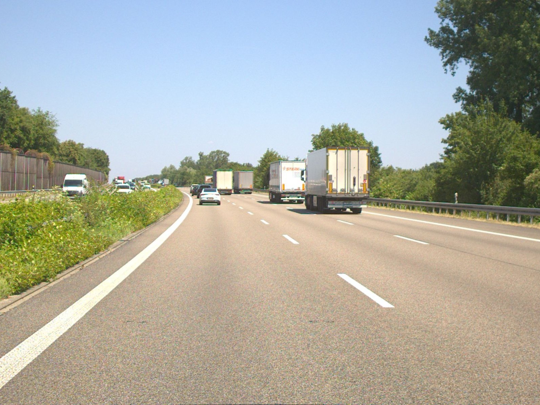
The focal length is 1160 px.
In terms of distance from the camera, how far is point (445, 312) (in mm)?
14811

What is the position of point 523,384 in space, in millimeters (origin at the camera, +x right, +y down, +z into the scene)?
(2046, 1460, 9383)

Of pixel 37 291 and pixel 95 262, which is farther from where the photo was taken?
pixel 95 262

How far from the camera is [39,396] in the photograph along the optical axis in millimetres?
8550

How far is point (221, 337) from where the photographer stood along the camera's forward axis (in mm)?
12107

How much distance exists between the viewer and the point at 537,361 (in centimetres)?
1057

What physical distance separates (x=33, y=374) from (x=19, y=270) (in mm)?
7617

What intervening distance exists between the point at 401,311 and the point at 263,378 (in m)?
5.59

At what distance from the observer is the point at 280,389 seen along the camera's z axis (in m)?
9.03

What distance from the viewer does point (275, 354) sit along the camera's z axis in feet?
35.7

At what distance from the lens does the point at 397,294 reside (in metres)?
17.3

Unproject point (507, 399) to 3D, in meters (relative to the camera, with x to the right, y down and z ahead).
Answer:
(1.77, 1.45, 8.63)

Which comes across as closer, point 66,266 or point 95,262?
point 66,266

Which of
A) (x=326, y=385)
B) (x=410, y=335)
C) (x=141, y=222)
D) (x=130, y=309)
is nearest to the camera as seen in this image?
(x=326, y=385)

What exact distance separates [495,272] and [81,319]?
10.2m

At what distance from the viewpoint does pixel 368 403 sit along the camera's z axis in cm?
837

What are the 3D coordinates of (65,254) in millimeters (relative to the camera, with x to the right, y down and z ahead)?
(-3819, 964, 21589)

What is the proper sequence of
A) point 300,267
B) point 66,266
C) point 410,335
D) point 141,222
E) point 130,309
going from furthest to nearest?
point 141,222 > point 300,267 > point 66,266 > point 130,309 > point 410,335

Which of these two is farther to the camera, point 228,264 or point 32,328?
point 228,264

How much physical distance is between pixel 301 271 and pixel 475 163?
5234 cm

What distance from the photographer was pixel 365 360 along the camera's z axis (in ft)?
34.7

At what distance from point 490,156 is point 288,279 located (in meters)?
53.1

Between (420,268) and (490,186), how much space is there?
1947 inches
